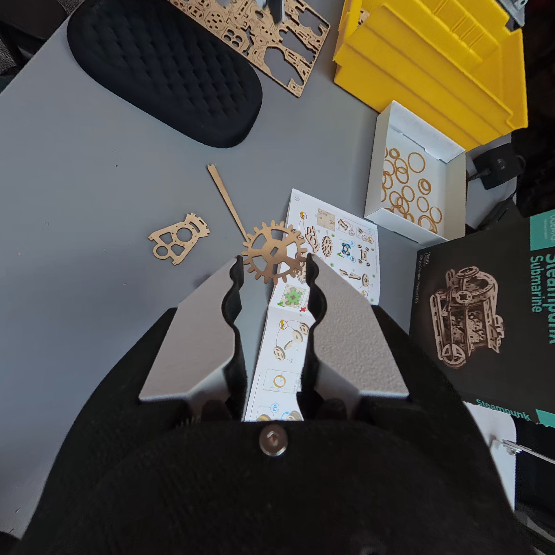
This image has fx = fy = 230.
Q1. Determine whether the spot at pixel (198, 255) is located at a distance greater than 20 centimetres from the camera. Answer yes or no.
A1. Yes

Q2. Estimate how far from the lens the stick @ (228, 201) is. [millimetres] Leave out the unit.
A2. 259

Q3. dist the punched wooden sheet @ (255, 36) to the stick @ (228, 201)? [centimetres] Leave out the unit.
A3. 24.2

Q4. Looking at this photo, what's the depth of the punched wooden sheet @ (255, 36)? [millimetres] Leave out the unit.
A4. 309

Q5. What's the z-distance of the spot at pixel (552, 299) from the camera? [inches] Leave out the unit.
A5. 8.3

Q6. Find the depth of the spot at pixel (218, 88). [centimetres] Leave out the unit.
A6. 26.0

